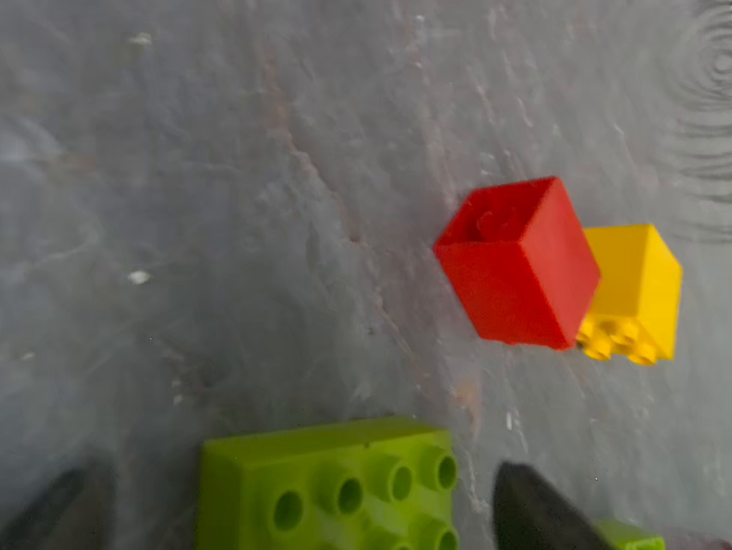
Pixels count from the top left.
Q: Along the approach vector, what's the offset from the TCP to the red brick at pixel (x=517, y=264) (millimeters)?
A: 61
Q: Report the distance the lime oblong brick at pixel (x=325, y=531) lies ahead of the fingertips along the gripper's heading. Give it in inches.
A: 0.2
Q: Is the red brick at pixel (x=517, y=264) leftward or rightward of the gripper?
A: right
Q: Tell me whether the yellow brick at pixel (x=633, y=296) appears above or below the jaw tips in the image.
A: above
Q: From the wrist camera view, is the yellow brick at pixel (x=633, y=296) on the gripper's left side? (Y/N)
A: N
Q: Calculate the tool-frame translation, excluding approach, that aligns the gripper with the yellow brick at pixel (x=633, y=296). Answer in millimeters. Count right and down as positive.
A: [124, 24]
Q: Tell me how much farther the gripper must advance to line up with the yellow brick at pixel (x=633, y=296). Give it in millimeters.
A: 92
